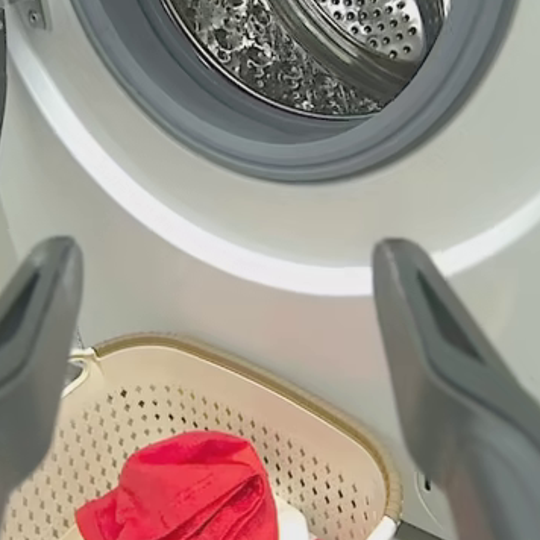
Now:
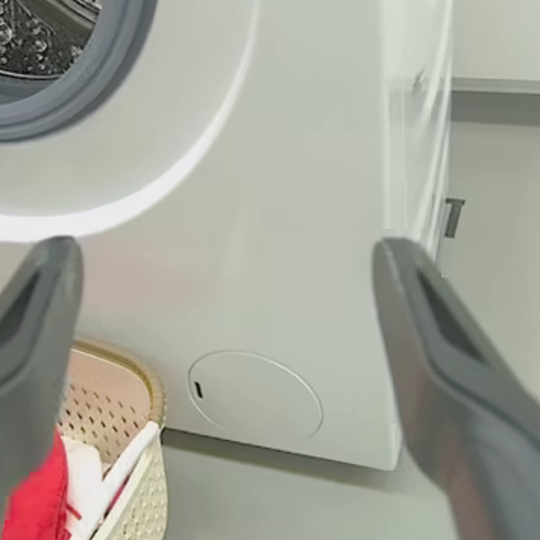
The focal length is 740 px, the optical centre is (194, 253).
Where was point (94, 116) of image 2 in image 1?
[391, 169]
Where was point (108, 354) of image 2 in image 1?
[335, 420]
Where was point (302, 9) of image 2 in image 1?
out of view
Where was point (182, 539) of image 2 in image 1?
out of view
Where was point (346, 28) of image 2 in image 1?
out of view
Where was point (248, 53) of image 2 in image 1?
out of view
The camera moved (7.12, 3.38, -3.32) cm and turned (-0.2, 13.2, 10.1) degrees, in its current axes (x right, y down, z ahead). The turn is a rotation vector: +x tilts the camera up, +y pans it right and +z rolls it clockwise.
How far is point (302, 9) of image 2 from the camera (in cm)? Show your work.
Match in image 1: out of view, so can't triangulate
Depth by eye ≈ 41.2 cm
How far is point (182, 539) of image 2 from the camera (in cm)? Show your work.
Match in image 1: out of view, so can't triangulate
Depth by eye ≈ 61.9 cm
